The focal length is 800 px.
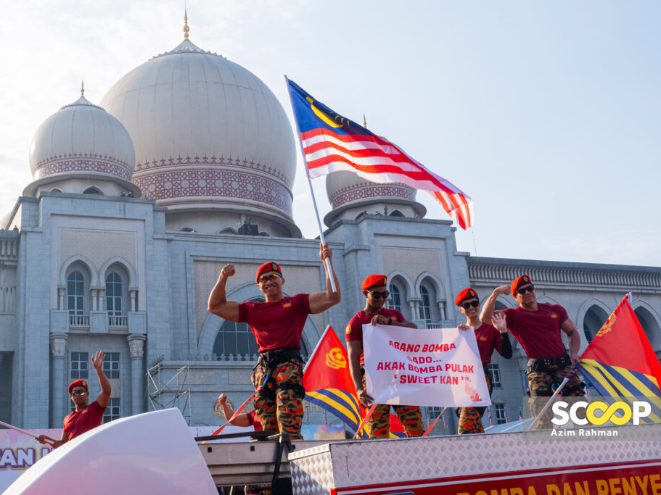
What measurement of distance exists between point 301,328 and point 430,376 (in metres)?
1.00

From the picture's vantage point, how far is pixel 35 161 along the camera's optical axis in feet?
78.0

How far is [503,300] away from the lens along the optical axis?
26.8m

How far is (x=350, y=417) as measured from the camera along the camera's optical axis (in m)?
8.81

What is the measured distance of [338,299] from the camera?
18.4 feet

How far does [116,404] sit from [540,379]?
50.6ft

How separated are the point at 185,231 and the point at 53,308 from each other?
493cm

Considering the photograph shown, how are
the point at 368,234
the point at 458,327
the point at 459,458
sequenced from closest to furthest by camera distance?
the point at 459,458 < the point at 458,327 < the point at 368,234

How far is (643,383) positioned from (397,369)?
5.79 feet

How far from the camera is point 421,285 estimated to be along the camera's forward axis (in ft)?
81.5

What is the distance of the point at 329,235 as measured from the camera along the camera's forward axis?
25.2 m

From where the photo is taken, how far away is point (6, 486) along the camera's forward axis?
40.0 feet

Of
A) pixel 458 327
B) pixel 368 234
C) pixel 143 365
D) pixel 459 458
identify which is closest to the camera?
pixel 459 458

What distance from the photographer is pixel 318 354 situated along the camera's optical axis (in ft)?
28.2

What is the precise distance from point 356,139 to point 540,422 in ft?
11.9

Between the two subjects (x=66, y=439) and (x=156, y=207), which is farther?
(x=156, y=207)

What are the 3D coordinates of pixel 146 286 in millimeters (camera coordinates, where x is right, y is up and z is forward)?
(-4874, -1036, 21097)

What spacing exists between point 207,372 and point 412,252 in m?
7.95

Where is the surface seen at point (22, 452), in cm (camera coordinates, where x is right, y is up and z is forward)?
(-498, -332, 1288)

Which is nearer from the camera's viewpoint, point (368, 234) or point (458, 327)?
point (458, 327)

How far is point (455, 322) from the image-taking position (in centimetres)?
2395

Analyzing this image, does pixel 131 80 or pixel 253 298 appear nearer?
pixel 253 298

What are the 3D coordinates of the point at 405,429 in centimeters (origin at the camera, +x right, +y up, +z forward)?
(58, -141, 622)
